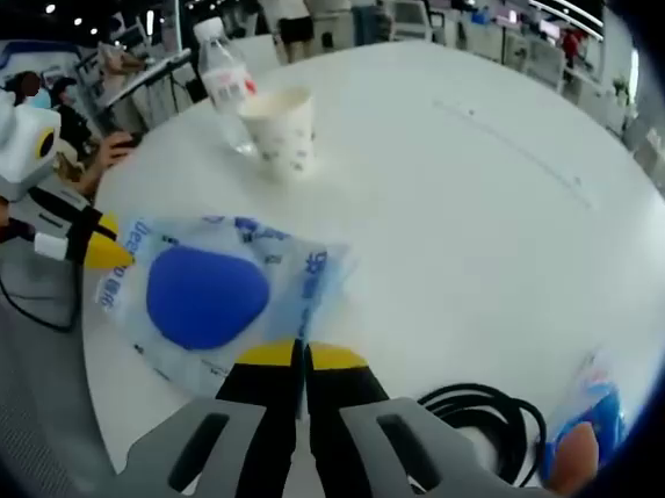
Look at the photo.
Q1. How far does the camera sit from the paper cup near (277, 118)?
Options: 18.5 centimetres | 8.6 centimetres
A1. 18.5 centimetres

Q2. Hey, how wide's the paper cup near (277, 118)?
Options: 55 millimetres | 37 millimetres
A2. 55 millimetres

